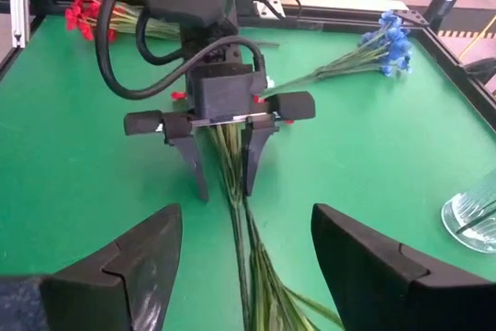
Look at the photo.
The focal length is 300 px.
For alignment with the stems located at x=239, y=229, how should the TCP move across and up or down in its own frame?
right by 0.3in, down by 4.3in
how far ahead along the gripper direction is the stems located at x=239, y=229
6.4in
